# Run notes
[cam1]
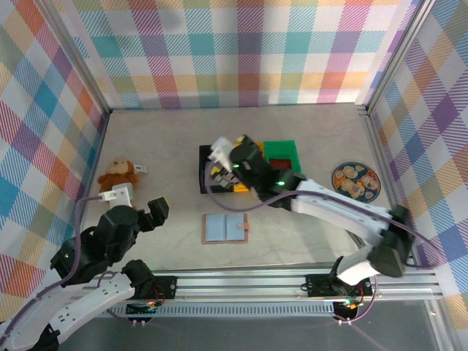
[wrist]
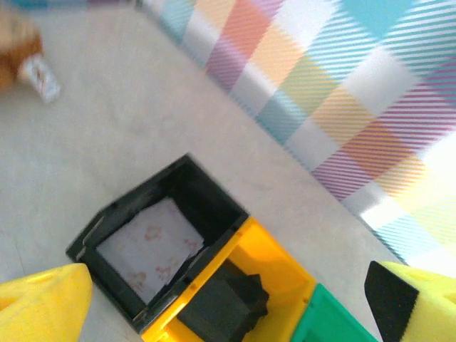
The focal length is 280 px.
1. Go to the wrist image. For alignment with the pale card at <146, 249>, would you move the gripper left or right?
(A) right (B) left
(B)
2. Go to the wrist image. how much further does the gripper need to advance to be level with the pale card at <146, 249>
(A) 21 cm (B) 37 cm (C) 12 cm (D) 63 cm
(A)
